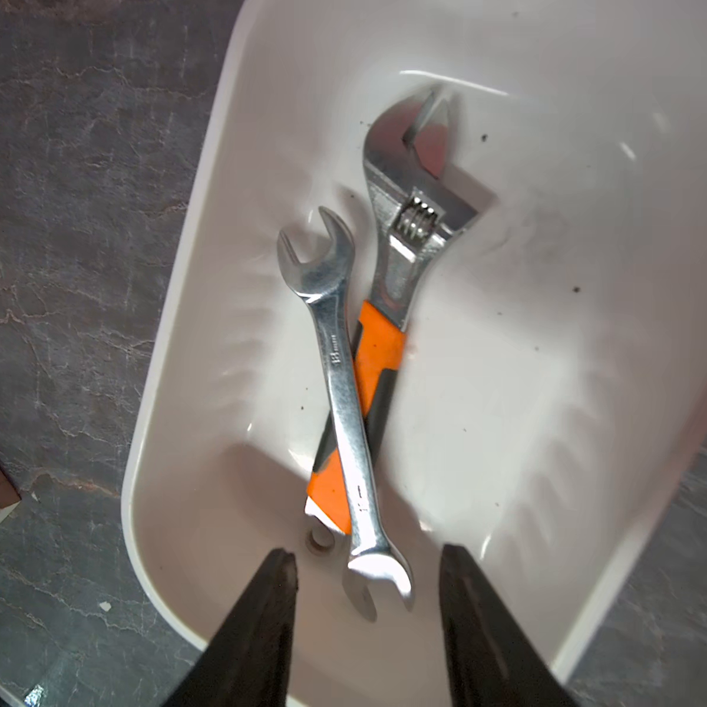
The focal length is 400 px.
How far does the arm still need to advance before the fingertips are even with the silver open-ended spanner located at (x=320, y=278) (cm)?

10.6

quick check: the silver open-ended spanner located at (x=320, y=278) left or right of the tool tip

left

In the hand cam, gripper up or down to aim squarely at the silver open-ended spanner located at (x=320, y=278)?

up

